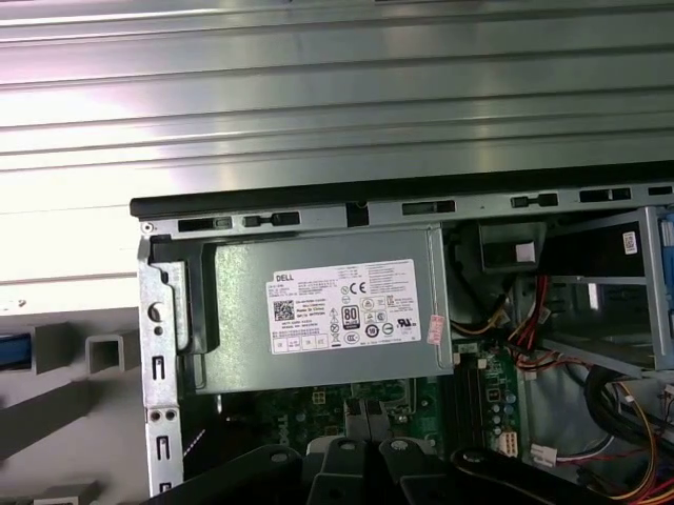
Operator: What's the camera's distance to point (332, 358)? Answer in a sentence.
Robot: Point (332, 358) appears at a camera distance of 8 inches.
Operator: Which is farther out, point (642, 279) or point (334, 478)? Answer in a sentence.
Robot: As for point (642, 279) and point (334, 478), the farther away is point (642, 279).
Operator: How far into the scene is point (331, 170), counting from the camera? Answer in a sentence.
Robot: The distance between the lens and point (331, 170) is 15 inches.
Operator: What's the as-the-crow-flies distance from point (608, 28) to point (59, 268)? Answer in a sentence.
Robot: The Euclidean distance from point (608, 28) to point (59, 268) measures 22 inches.
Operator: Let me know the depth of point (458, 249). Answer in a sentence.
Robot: The z-distance from the camera to point (458, 249) is 15 inches.
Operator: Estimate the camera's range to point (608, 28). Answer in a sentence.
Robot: Along the camera's viewing axis, point (608, 28) is 15 inches out.
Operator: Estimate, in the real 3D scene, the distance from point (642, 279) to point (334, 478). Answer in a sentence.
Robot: distance from point (642, 279) to point (334, 478) is roughly 9 inches
